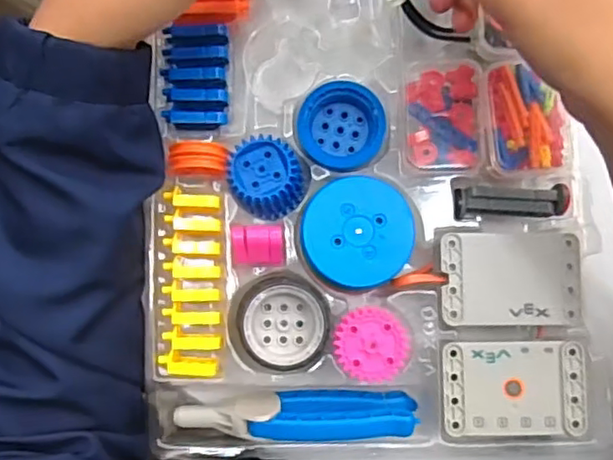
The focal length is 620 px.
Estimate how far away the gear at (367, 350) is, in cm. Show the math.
Edges: (332, 346), (411, 346)
Physical span ≈ 4.3 cm
Span in the image = 411 − 332 = 79 px
Depth = focal length × physical span ÷ span in the image = 620 × 4.3 ÷ 79 = 33.7 cm
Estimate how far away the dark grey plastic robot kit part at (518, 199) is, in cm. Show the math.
Edges: (453, 202), (570, 200)
Physical span ≈ 6.6 cm
Span in the image = √((570 − 453)² + (202 − 200)²) = 117 px
Depth = focal length × physical span ÷ span in the image = 620 × 6.6 ÷ 117 = 35.0 cm
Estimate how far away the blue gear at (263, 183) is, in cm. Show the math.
Edges: (268, 135), (268, 221)
Physical span ≈ 4.7 cm
Span in the image = 221 − 135 = 86 px
Depth = focal length × physical span ÷ span in the image = 620 × 4.7 ÷ 86 = 33.9 cm
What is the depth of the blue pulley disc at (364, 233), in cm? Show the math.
Edges: (298, 233), (417, 233)
Physical span ≈ 6.5 cm
Span in the image = 417 − 298 = 119 px
Depth = focal length × physical span ÷ span in the image = 620 × 6.5 ÷ 119 = 33.9 cm
